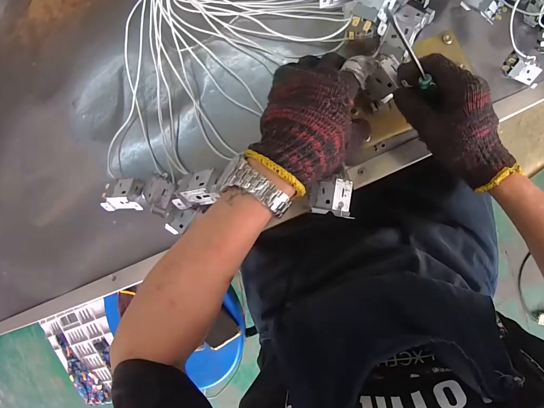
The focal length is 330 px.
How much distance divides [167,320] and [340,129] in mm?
216

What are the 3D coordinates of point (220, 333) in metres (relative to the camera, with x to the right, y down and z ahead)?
(-0.104, 0.244, 0.586)

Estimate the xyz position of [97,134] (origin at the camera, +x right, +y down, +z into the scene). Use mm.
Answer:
(-254, -90, 421)

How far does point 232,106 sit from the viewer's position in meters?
0.38

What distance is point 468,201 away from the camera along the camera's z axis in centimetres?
41.1

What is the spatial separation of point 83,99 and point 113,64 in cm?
7.2

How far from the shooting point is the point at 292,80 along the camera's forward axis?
0.941 ft

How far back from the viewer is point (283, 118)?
27.4cm

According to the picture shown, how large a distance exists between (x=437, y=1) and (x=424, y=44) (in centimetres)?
8.4

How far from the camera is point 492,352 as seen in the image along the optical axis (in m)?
0.22

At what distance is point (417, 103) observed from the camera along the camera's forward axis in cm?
27.3

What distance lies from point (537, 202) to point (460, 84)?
0.442 feet

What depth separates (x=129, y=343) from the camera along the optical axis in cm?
24.4

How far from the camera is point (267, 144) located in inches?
10.61

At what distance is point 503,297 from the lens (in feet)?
3.47

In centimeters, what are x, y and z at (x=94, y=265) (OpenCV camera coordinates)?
(-26.5, 9.4, 43.1)

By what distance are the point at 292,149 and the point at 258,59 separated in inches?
6.91

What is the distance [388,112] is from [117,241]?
38.8 cm
